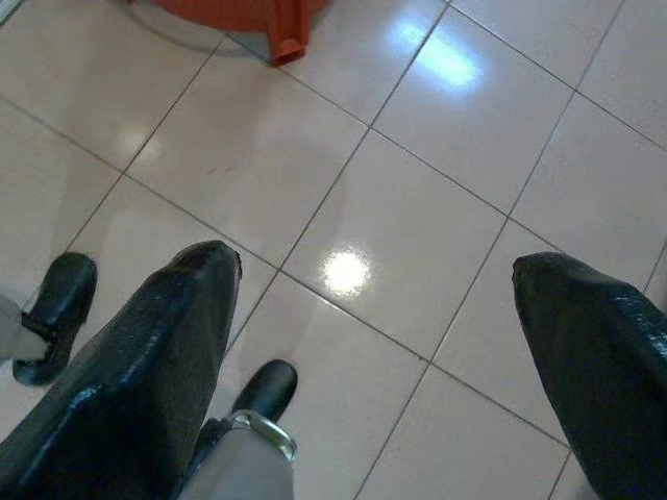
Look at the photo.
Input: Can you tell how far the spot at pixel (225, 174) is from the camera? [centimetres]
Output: about 68.6 centimetres
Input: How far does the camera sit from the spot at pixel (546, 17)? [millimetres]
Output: about 833 millimetres
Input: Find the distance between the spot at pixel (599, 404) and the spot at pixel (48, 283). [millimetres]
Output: about 717 millimetres
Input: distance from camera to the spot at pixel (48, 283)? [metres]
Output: about 0.617 metres
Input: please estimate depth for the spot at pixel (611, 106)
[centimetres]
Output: about 83.5 centimetres
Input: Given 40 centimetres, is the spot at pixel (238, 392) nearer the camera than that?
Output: no
